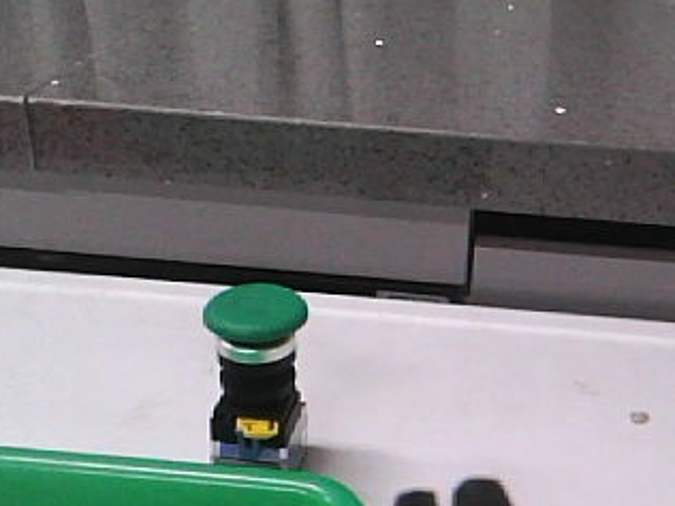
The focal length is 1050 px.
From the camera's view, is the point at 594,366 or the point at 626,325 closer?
the point at 594,366

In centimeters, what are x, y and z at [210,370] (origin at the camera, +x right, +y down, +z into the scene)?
(-5.9, 5.5, 49.6)

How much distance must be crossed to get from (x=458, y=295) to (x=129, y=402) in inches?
7.30

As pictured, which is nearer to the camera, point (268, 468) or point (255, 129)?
point (268, 468)

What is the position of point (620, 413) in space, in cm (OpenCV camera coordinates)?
(12.6, 7.2, 45.9)

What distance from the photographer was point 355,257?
564 mm

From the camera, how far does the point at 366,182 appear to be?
1.721 feet

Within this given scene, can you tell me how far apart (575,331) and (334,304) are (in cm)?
12.6

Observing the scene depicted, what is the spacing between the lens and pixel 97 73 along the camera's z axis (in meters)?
0.583

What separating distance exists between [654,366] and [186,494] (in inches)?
9.42

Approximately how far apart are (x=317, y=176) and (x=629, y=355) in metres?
0.178

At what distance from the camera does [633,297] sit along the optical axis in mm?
541

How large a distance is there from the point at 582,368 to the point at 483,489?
39.8 centimetres

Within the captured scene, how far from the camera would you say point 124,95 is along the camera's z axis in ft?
1.803

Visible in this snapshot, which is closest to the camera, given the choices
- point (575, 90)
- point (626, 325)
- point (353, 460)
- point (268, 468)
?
point (268, 468)

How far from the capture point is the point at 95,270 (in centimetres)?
59.5

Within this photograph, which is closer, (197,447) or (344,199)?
(197,447)

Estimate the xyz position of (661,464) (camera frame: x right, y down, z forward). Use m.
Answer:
(0.134, 0.088, 0.425)

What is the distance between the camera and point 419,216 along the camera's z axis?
544 millimetres

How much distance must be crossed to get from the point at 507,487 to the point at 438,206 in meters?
0.171

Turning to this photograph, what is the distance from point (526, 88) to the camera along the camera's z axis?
575 millimetres

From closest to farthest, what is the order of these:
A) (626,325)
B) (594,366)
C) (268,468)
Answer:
(268,468) < (594,366) < (626,325)

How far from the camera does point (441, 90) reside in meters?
0.572
